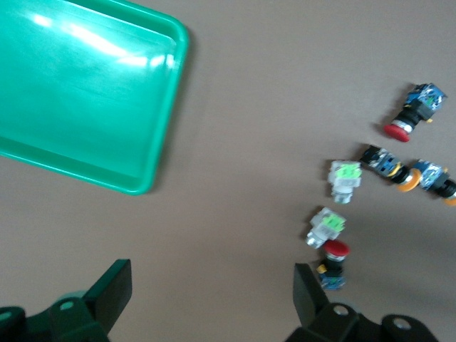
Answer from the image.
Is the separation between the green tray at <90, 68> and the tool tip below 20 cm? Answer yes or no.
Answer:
no
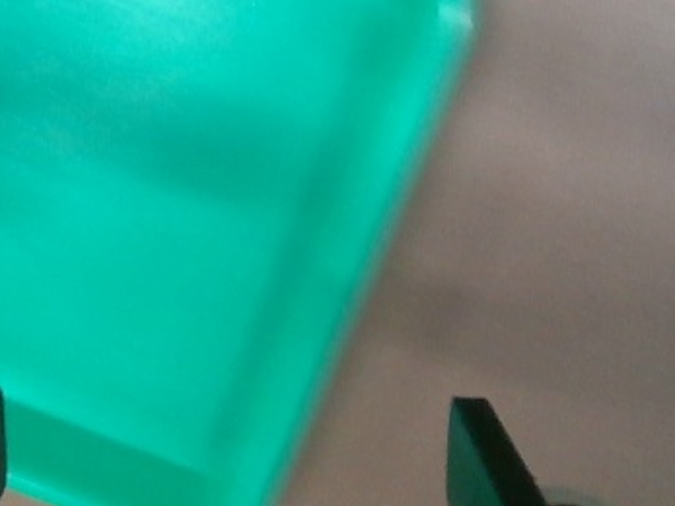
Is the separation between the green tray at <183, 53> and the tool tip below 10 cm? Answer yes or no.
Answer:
no
